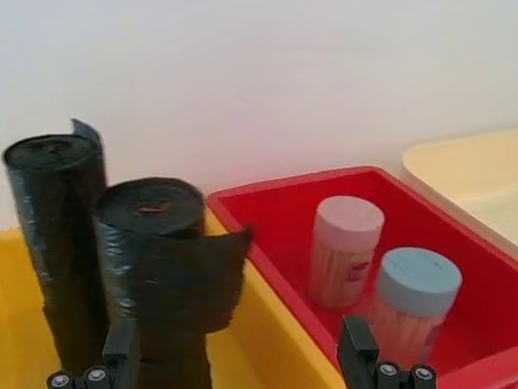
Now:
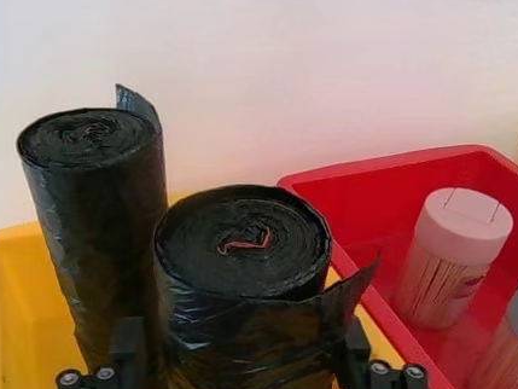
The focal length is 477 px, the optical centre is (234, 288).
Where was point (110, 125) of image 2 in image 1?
[67, 144]
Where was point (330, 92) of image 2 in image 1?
[248, 127]
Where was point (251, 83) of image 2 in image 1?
[183, 121]
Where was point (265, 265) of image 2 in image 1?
[161, 218]
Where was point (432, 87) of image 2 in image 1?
[334, 122]
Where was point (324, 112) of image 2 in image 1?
[245, 143]
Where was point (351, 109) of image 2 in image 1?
[268, 140]
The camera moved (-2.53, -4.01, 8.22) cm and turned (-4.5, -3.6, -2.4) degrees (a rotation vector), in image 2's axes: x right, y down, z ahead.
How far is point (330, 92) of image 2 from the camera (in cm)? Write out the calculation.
In image 1: (248, 127)
Lens distortion: small
With the camera's turn undone = (248, 127) rotated by (4.5, 3.6, 2.4) degrees = (287, 85)
Parallax in x = 287 - 330 = -43 px
Pixels from centre = 287 - 234 = 53 px
Depth = (focal length * move right - pixels from centre * move ahead) / parallax = (477 * (-2.53) - 53 * 8.22) / (-43) = (-1206.81 - 435.66) / (-43) = -1642.47 / (-43) = 38.2 cm
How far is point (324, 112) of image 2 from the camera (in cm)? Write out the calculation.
In image 1: (245, 143)
Lens distortion: small
With the camera's turn undone = (245, 143) rotated by (4.5, 3.6, 2.4) degrees = (283, 102)
Parallax in x = 283 - 324 = -41 px
Pixels from centre = 283 - 234 = 49 px
Depth = (focal length * move right - pixels from centre * move ahead) / parallax = (477 * (-2.53) - 49 * 8.22) / (-41) = (-1206.81 - 402.78) / (-41) = -1609.59 / (-41) = 39.3 cm
